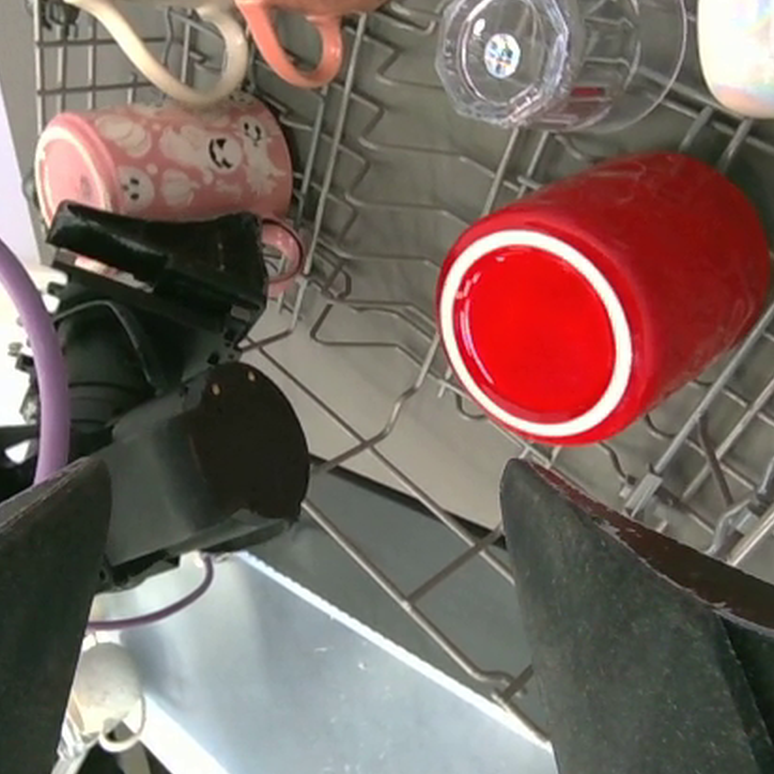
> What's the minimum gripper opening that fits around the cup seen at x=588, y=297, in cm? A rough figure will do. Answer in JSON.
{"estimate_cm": 8}
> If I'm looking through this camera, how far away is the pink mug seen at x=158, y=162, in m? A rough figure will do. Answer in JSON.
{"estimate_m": 0.37}
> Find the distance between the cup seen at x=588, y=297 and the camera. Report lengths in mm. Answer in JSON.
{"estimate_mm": 218}
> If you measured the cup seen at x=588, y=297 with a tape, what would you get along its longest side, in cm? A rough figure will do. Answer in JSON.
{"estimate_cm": 11}
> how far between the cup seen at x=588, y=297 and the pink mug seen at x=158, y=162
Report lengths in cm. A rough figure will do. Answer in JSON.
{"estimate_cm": 24}
